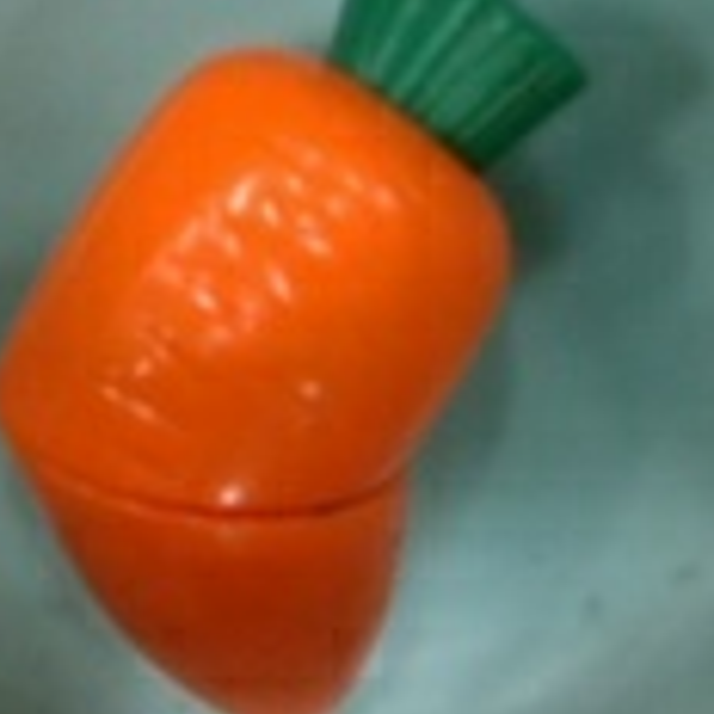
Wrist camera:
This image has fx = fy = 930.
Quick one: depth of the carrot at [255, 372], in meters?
0.071 m
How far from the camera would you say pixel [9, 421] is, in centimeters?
7.7 cm
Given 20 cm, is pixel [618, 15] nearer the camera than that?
Yes
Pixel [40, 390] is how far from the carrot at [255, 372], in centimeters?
1.8 cm
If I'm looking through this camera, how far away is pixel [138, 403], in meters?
0.072 m
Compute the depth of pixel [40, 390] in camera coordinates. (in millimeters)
75 mm
